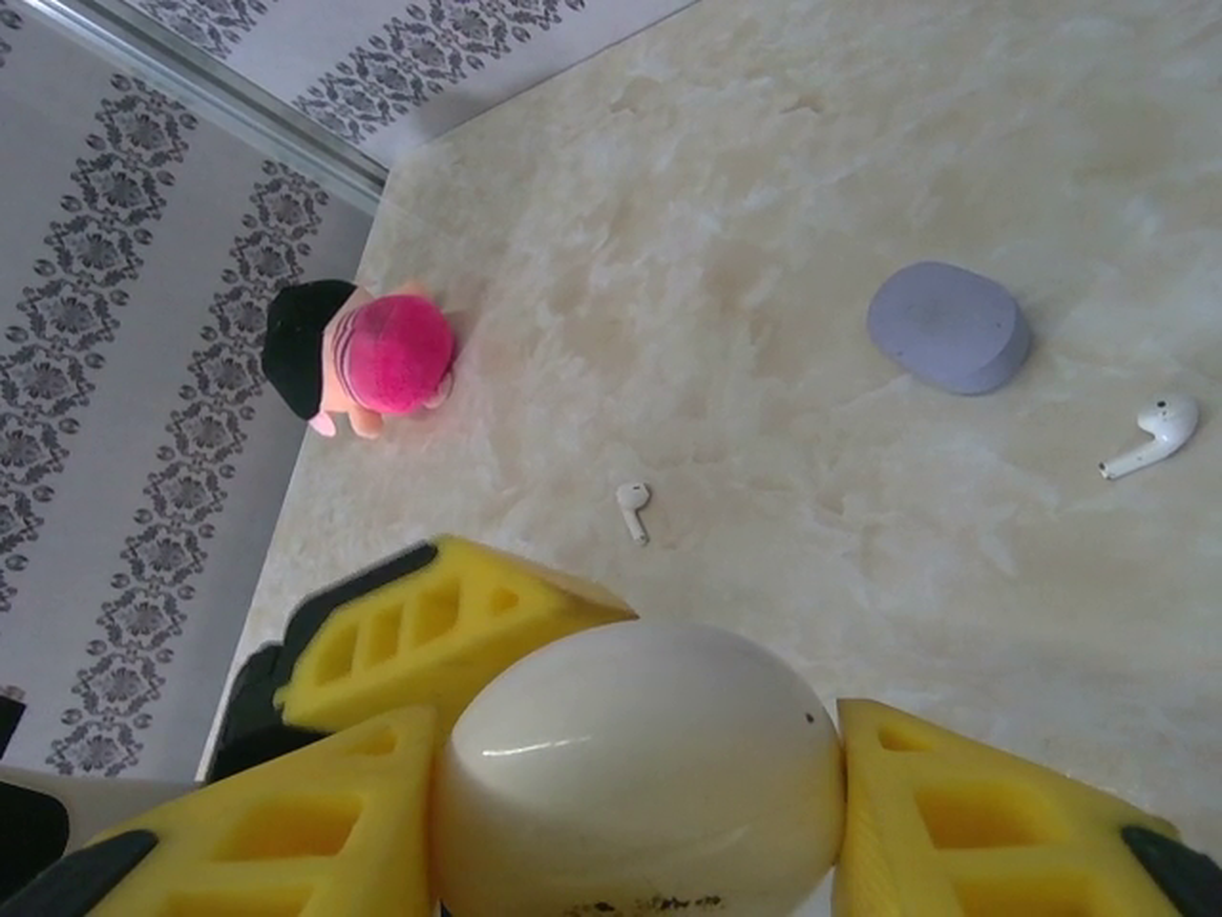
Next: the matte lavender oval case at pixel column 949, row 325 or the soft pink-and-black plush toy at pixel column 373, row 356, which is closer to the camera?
the matte lavender oval case
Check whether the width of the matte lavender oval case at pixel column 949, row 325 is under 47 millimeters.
no
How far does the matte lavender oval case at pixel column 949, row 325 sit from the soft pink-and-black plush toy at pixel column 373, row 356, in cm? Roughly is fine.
39 centimeters
